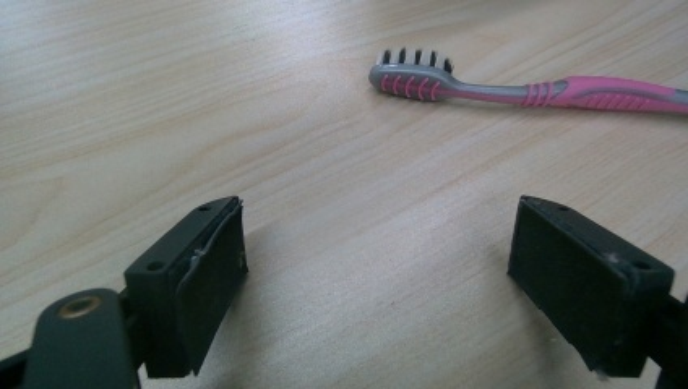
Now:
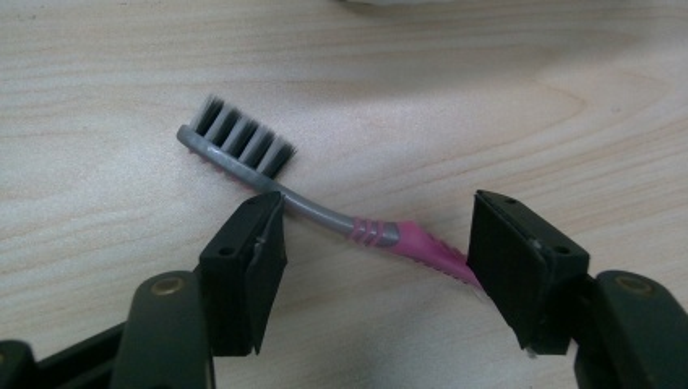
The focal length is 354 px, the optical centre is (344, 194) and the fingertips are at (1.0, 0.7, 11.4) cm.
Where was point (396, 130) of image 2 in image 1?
[509, 36]
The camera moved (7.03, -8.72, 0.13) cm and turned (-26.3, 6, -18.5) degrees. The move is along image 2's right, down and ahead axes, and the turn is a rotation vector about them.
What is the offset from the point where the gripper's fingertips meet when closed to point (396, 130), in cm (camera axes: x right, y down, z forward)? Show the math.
In image 1: (509, 36)
Lens distortion: small
Corrected for the turn = (509, 36) rotated by (26.3, -6, 18.5) degrees = (596, -120)
Shift in y = -120 - 130 = -250 px
Pixels from centre = -120 - 194 = -314 px
Depth = (focal length * move down - pixels from centre * move ahead) / shift = (354 * (-8.72) - (-314) * 0.13) / (-250) = (-3086.88 - (-40.82)) / (-250) = -3046.06 / (-250) = 12.2 cm
Right of the camera = (x - centre x) * depth / focal length = (396 - 344) * 12.2 / 354 = 1.8 cm
Down from the camera = (y - centre y) * depth / focal length = (130 - 194) * 12.2 / 354 = -2.2 cm
Offset = (right, down, depth) - fingertips = (1.8, -2.2, 12.2) - (1.0, 0.7, 11.4) = (0.8, -2.9, 0.8) cm
Would closing now pinch that exact spot? no
